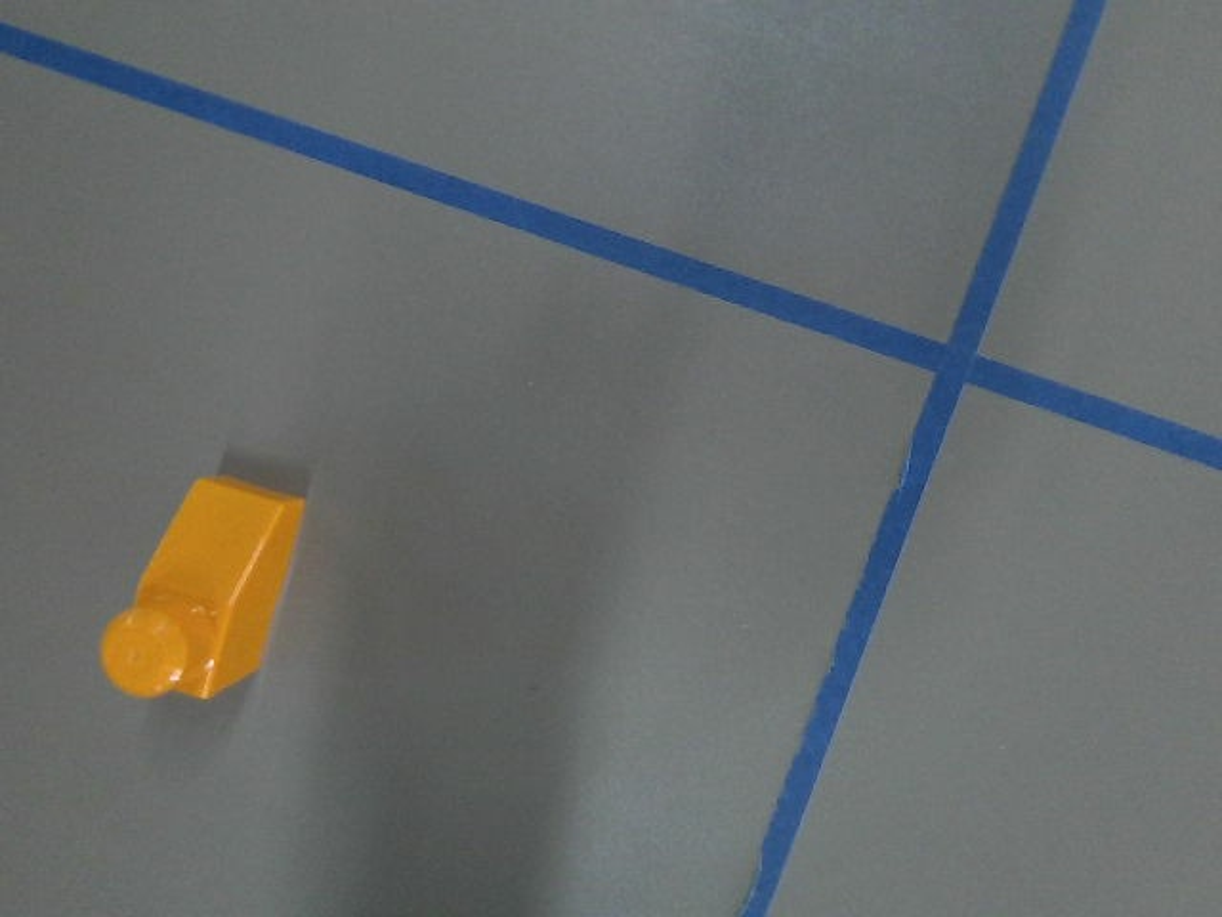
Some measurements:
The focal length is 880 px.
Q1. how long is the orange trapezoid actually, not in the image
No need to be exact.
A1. ~3 inches

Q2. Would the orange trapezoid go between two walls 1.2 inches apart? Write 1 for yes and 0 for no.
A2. 0

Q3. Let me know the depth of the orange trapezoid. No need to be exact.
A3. ~11 inches

